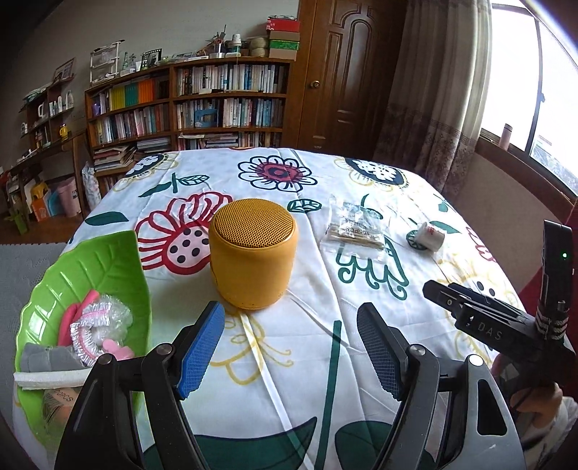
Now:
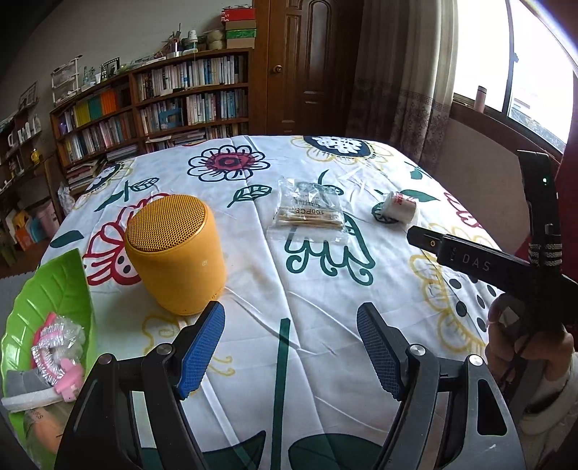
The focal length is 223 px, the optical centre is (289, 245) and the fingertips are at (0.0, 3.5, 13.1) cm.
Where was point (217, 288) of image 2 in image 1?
[284, 288]
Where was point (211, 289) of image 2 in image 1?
[280, 289]
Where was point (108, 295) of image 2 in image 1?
[159, 282]
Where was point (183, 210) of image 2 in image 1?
[273, 215]
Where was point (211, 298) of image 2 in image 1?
[277, 296]
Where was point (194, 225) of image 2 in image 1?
[286, 230]
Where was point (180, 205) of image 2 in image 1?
[268, 210]
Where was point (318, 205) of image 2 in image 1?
[364, 226]
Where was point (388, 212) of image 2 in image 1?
[420, 239]
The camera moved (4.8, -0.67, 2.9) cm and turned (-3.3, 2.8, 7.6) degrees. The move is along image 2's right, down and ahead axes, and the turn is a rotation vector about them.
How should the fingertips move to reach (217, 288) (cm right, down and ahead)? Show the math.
Same point in image 1: (284, 288)
Lens distortion: small
Without the rotation = (284, 288) rotated by (3.3, -2.8, -7.6) degrees = (278, 276)
Parallax in x = 278 - 217 = 61 px
Pixels from centre = 278 - 289 = -11 px
Depth = (focal length * move right - pixels from centre * move ahead) / parallax = (223 * 4.8 - (-11) * 2.9) / 61 = (1070.4 - (-31.9)) / 61 = 1102.3 / 61 = 18.1 cm
Right of the camera ~ -6.1 cm
Down from the camera ~ 3.7 cm
From the fingertips = (right, down, depth) - fingertips = (-6.1, 3.7, 18.1) - (0.0, 3.5, 13.1) = (-6.1, 0.2, 5.0) cm
Would closing now pinch that exact spot? no
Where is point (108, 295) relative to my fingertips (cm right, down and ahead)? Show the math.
Same point in image 1: (159, 282)
Lens distortion: too large to triangulate
Depth ~ 17.0 cm
Right of the camera ~ -18.9 cm
Down from the camera ~ 5.3 cm
From the fingertips = (right, down, depth) - fingertips = (-18.9, 5.3, 17.0) - (0.0, 3.5, 13.1) = (-18.9, 1.8, 3.9) cm
Would closing now pinch that exact spot? no
